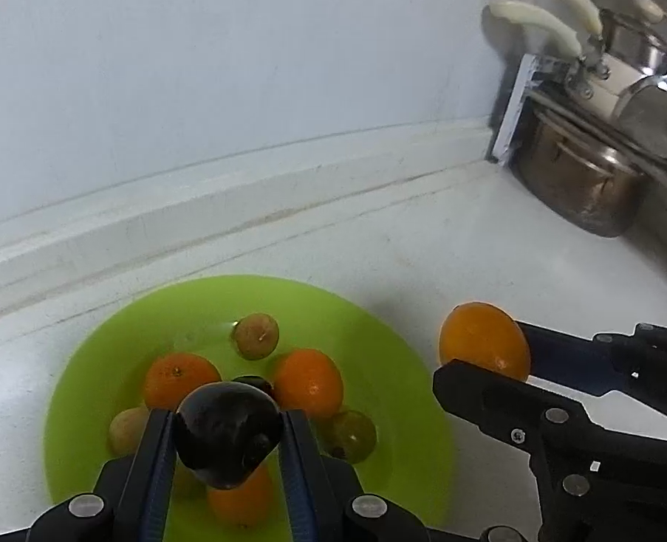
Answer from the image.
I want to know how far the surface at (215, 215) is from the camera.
Its depth is about 34.2 centimetres.
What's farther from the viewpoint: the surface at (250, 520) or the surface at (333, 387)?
The surface at (333, 387) is further away.
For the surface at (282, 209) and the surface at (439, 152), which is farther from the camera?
My answer is the surface at (439, 152).
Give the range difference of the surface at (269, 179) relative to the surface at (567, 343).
About 21.7 centimetres further away.
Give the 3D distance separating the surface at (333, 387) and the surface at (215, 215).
roughly 17.8 centimetres
